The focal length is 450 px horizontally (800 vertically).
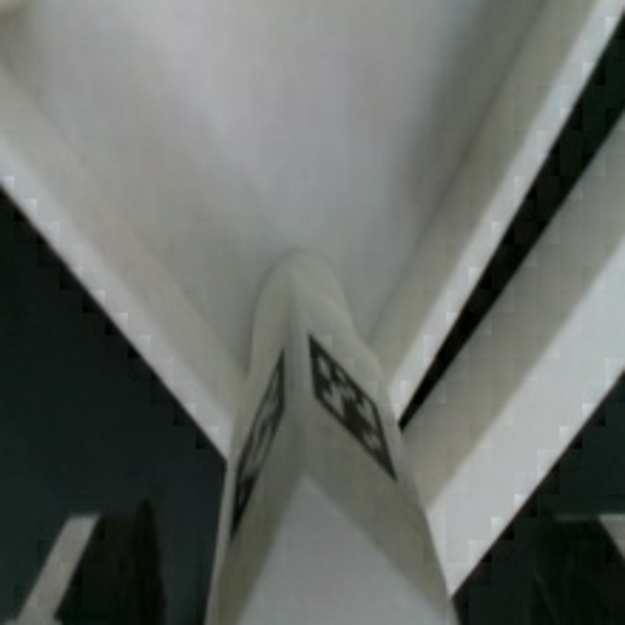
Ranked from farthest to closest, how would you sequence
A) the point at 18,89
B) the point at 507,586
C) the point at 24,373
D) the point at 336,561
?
the point at 507,586
the point at 24,373
the point at 18,89
the point at 336,561

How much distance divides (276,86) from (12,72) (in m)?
0.077

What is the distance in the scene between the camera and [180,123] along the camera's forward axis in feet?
0.455

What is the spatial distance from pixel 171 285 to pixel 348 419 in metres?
0.078

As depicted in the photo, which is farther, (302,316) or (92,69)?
(92,69)

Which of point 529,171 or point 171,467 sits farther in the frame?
point 171,467

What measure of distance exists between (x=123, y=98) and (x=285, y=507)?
0.341 feet

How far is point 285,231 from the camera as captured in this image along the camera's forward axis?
14.7 centimetres

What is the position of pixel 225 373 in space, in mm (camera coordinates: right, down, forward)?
(-27, 11, 142)

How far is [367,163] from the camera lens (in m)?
0.145

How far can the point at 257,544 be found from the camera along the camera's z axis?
70mm

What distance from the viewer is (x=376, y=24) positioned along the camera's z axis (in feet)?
0.452

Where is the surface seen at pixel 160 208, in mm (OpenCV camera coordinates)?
(-48, -19, 143)

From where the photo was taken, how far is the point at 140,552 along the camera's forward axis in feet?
0.257

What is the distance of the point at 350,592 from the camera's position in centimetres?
6.6

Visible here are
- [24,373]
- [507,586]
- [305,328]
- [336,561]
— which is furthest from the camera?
[507,586]

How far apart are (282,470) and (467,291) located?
75 millimetres

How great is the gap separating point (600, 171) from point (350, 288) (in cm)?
8.4

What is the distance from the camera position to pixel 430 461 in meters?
0.151

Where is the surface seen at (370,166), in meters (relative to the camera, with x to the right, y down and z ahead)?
(0.019, -0.027, 0.145)

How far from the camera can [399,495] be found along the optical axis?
3.30 inches

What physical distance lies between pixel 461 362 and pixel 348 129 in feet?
0.206

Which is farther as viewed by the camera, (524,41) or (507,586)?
(507,586)
